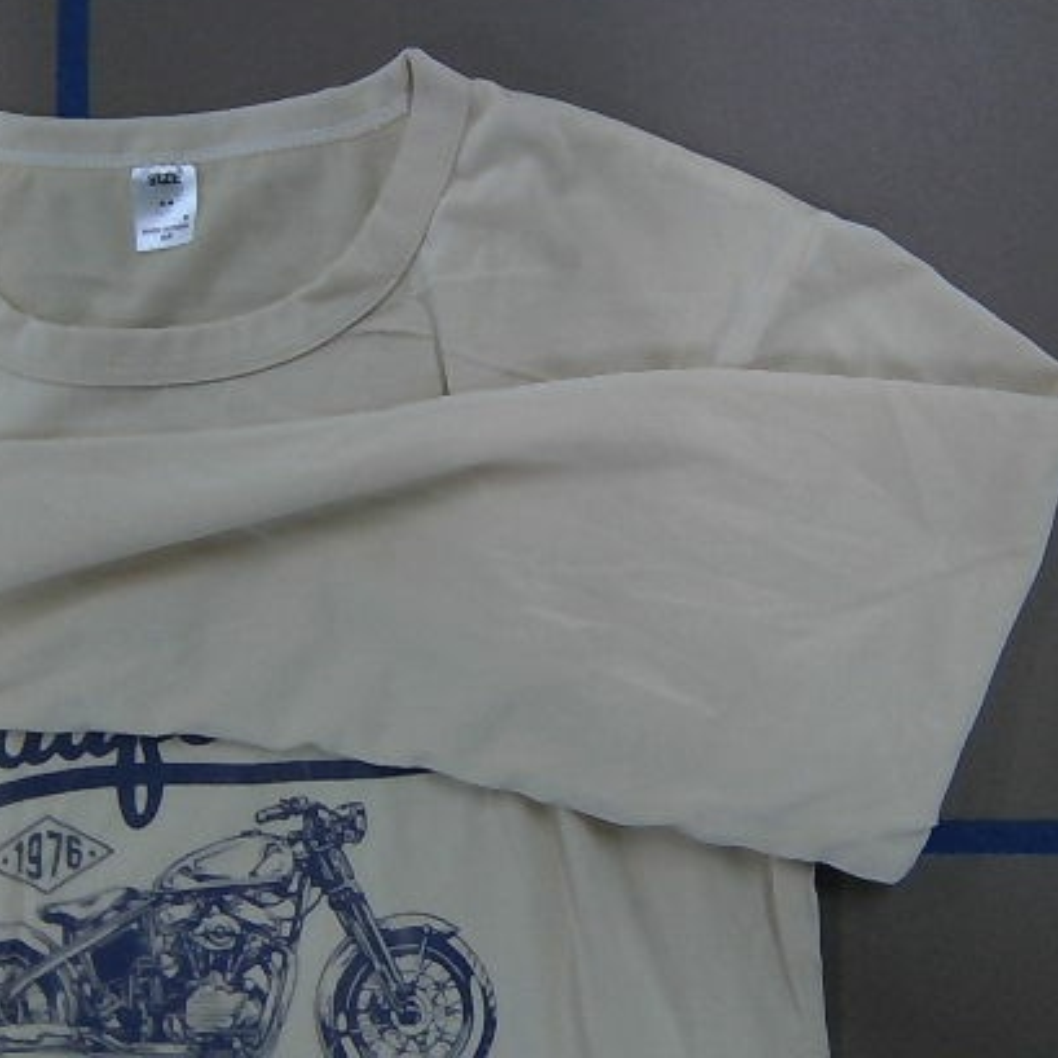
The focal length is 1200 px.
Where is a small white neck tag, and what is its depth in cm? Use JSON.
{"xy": [161, 190], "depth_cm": 36.9}
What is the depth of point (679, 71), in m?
0.362
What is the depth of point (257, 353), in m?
0.365
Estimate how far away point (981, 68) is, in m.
0.356
